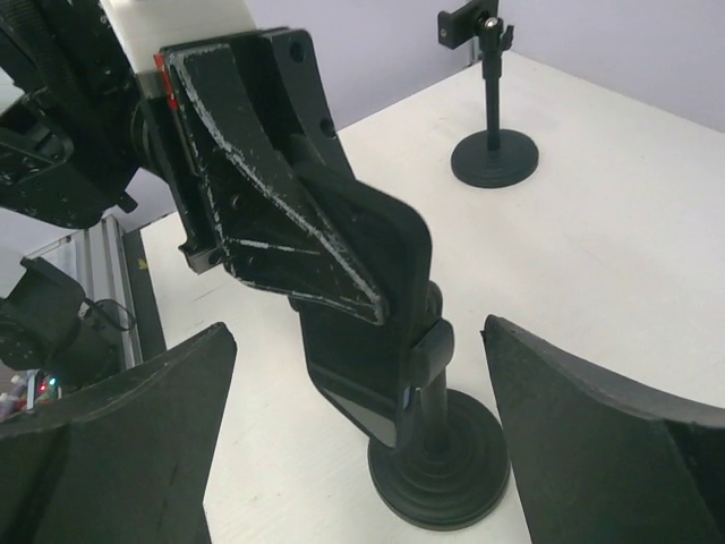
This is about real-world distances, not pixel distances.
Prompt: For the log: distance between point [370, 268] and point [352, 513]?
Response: 26.2cm

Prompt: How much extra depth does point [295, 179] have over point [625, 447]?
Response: 10.4cm

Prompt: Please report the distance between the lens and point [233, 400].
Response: 44.2cm

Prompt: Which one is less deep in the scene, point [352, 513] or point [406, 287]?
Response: point [406, 287]

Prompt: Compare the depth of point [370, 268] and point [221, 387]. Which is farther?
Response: point [370, 268]

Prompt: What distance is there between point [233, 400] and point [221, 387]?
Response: 33.3cm

